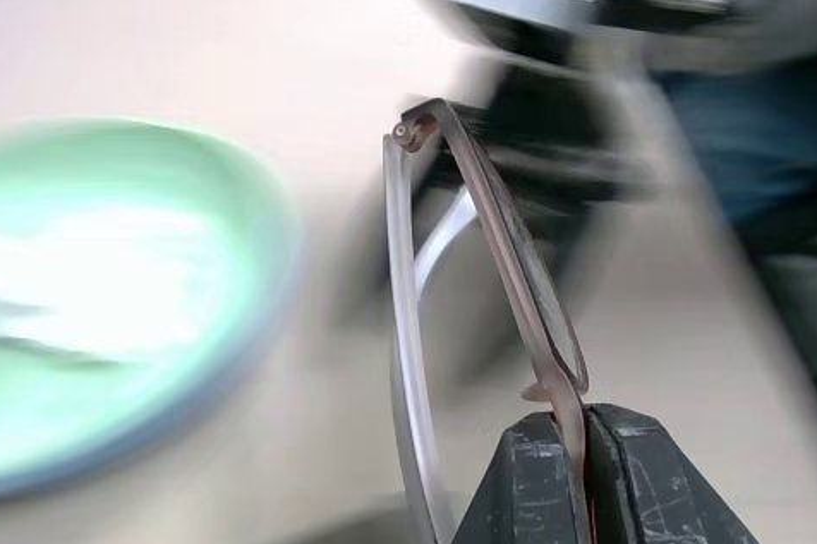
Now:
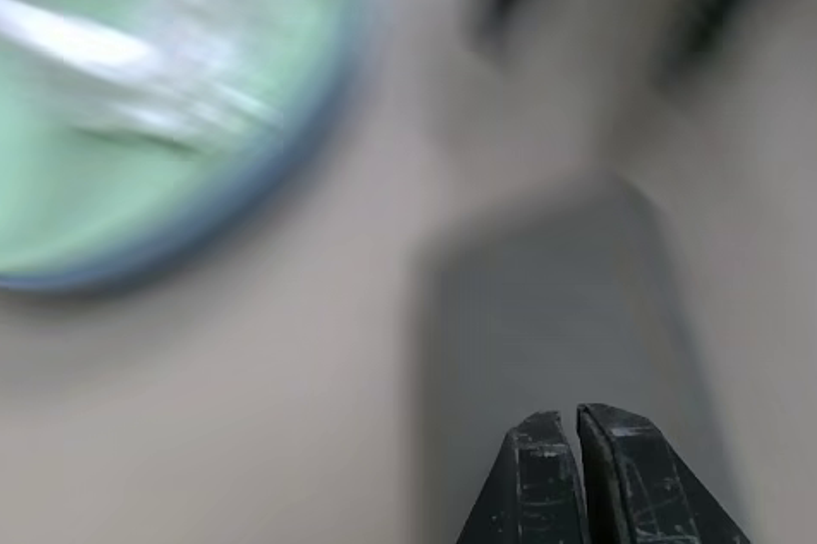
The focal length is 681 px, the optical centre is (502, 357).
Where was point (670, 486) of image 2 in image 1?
on the gripper
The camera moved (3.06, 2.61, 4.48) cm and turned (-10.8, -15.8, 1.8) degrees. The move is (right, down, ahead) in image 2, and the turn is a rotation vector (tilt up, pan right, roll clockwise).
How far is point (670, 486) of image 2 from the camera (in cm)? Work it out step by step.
In image 1: it moves with the camera, so can't triangulate
Estimated depth: about 7.3 cm
